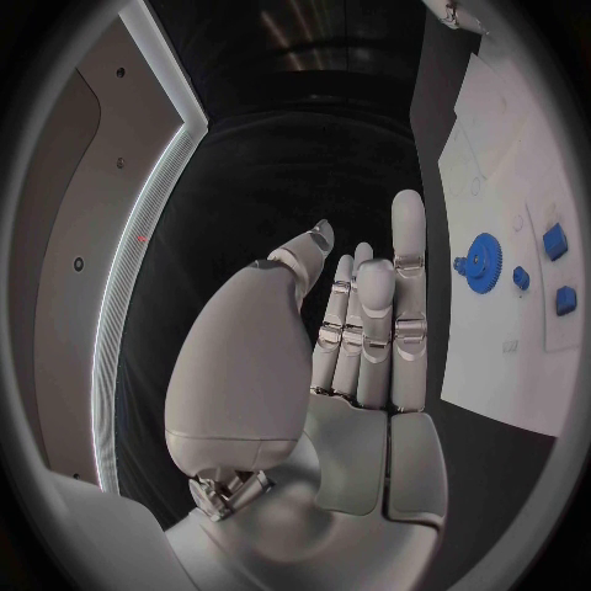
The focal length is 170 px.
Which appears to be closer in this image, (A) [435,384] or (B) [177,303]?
(A) [435,384]

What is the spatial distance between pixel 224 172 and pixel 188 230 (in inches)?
13.79

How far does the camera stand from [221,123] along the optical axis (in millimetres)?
1078

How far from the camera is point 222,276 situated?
68.4cm

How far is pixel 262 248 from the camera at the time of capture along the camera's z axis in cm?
65.9

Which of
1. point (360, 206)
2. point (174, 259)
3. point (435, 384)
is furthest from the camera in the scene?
point (174, 259)

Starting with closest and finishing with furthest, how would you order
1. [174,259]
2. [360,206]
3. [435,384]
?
[435,384], [360,206], [174,259]

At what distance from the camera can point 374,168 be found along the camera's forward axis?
0.607 metres

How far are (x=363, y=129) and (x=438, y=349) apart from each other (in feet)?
2.898

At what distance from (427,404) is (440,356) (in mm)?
75

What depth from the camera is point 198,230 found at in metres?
0.796

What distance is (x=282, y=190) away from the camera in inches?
27.55

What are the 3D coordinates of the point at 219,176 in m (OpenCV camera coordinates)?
(-0.480, -0.583, 0.859)

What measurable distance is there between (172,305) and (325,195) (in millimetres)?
866

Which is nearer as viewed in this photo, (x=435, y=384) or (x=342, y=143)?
(x=435, y=384)

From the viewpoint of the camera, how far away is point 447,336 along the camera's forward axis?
0.224 m

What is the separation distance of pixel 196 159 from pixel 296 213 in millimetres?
1084

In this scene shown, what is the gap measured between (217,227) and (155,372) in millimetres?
729

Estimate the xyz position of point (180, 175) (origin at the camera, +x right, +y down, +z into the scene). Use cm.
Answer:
(-98.6, -80.6, 105.2)

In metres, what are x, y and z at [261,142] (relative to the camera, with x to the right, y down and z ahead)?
(-0.221, -0.737, 0.829)

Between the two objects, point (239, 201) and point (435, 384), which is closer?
point (435, 384)

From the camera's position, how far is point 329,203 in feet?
2.046

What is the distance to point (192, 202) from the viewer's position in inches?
34.73
